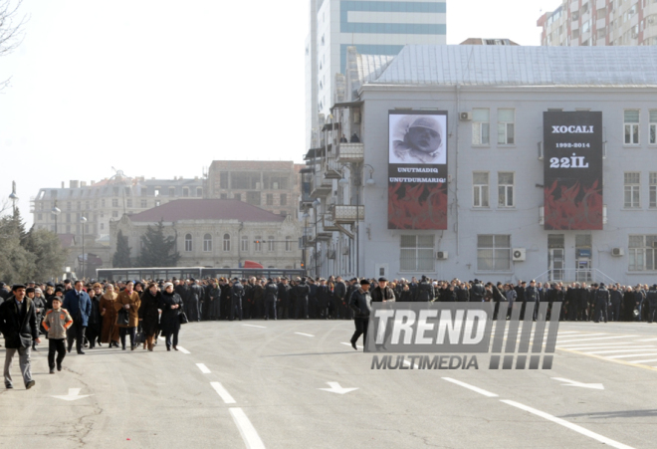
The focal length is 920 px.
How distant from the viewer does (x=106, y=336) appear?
74.5 ft

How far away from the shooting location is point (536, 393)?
13.5m

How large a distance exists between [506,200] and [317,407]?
40412mm

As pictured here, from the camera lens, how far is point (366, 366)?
1738 centimetres

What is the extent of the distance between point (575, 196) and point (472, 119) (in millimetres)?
7031

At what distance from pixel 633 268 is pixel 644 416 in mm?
41682

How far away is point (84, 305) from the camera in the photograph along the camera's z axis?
67.2 ft

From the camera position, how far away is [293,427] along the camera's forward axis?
34.7 ft

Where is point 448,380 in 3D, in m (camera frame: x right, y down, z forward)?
(1.97, 2.57, 15.04)

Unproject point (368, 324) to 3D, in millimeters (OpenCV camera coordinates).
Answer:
(897, 2215, 20375)

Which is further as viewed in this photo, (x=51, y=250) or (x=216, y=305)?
(x=51, y=250)

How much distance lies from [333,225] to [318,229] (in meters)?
20.3

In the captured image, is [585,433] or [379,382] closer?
[585,433]

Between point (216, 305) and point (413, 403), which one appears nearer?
point (413, 403)

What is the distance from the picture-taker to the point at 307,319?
1460 inches

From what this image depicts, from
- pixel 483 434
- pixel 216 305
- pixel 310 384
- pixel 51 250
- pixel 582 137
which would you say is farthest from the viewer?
pixel 51 250

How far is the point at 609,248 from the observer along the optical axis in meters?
50.6

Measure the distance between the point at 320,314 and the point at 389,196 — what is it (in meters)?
13.7

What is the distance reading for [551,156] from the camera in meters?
49.8

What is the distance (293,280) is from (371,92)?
15.9m

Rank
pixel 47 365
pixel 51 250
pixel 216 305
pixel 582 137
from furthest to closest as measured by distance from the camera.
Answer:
pixel 51 250, pixel 582 137, pixel 216 305, pixel 47 365

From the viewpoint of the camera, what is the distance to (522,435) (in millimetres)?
10008

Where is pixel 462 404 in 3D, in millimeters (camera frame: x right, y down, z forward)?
(1807, 2431, 12359)
